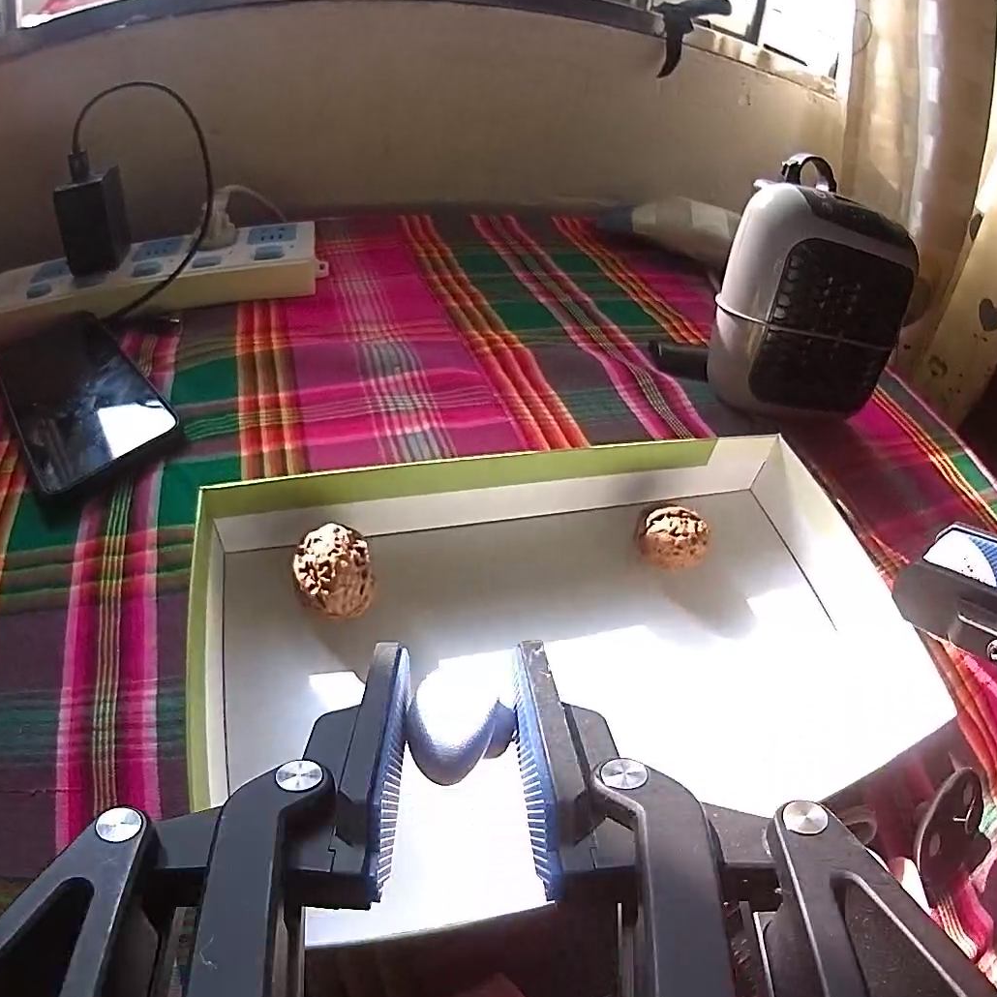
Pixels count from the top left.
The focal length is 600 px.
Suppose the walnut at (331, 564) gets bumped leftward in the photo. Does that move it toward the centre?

No.

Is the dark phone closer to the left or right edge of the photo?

Left.

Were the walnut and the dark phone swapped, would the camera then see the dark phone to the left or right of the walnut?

Right.

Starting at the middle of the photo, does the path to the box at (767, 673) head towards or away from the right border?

Towards.

